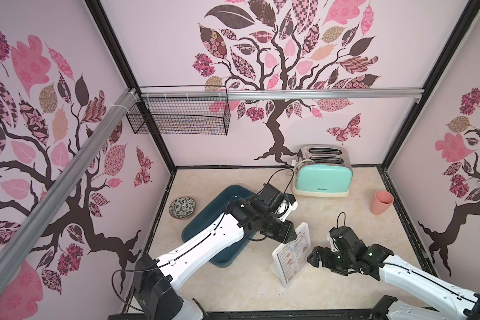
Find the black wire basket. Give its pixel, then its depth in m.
(163, 110), 0.964 m
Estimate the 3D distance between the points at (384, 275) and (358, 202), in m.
0.58
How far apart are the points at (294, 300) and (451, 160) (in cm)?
77.6
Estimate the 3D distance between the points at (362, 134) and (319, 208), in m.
0.46
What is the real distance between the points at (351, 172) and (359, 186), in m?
0.19
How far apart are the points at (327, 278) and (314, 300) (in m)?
0.10
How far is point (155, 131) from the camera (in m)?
1.05
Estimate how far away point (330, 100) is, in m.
1.00
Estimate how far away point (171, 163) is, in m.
1.21
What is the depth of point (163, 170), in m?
1.20
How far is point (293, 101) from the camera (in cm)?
100.1
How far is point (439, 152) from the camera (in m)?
0.89
